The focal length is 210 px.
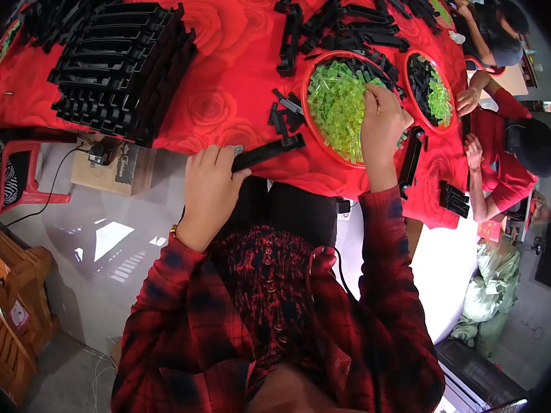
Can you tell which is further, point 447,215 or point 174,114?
point 447,215

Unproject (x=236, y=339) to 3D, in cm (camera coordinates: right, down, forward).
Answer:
(-3.9, 13.9, 18.6)

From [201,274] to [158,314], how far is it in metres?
0.095

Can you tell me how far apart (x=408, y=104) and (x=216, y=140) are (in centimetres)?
49.0

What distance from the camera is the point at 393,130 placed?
0.852 ft

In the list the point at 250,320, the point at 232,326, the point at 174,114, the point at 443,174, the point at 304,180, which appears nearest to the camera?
the point at 232,326

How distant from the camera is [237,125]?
0.356 meters

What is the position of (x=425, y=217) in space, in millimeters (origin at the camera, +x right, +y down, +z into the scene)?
(447, 33, 514)

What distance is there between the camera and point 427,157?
18.56 inches

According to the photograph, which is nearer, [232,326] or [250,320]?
[232,326]

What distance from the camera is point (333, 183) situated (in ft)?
1.366

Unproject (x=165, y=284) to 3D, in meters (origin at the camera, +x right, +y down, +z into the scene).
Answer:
(-0.163, 0.117, 0.272)

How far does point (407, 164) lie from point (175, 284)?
541 millimetres

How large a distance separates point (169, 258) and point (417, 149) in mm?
569

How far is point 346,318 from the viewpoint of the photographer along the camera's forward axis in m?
0.219

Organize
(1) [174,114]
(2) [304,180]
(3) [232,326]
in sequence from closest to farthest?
1. (3) [232,326]
2. (1) [174,114]
3. (2) [304,180]

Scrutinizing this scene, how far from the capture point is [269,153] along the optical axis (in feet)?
1.156

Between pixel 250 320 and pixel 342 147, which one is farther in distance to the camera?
pixel 342 147

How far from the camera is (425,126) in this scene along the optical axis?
17.55 inches

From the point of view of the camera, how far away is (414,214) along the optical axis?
491mm

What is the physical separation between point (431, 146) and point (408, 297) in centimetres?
44.7

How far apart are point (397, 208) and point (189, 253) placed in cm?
32.7

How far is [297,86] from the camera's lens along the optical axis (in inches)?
14.37
